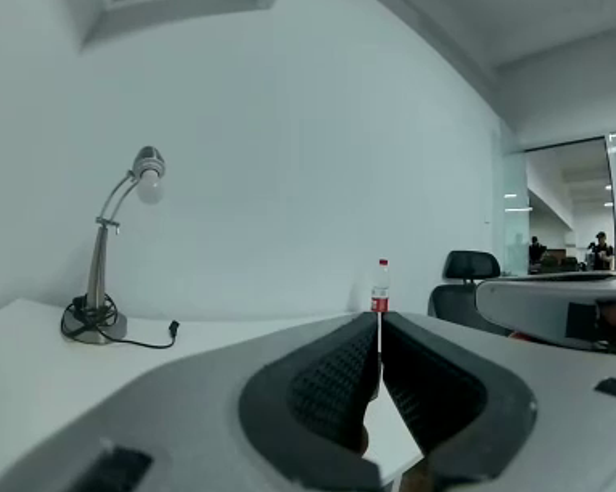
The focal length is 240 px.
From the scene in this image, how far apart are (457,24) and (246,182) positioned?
2479mm

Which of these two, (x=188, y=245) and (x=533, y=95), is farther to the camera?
(x=533, y=95)

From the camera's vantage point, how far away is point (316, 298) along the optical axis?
910 mm

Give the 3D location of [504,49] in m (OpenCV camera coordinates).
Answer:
(2.034, -2.120, 1.495)

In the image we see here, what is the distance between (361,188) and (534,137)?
7.470 ft

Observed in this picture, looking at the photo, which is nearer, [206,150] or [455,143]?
[206,150]

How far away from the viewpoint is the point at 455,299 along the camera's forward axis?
1.180m

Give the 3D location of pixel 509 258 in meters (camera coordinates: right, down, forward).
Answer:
(1.678, 0.182, 1.636)

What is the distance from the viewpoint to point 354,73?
88.2 cm

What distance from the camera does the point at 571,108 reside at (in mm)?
1202

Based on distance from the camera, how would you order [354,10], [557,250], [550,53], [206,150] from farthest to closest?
[557,250] → [550,53] → [354,10] → [206,150]

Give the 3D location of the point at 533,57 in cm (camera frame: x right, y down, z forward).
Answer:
(242.2, -207.2, 140.1)

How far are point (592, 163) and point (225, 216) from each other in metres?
6.407

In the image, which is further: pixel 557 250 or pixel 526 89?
pixel 557 250

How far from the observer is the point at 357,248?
97.1cm

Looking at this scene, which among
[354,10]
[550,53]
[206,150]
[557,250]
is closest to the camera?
[206,150]

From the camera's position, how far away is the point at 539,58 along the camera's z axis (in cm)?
134.4

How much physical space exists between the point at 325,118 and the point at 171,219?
63.5cm

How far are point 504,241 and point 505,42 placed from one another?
2213 mm

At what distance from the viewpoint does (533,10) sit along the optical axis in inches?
36.19

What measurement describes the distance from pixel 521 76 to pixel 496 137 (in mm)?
1183

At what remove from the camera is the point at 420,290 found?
116.2cm

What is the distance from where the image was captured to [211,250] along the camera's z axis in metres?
0.750
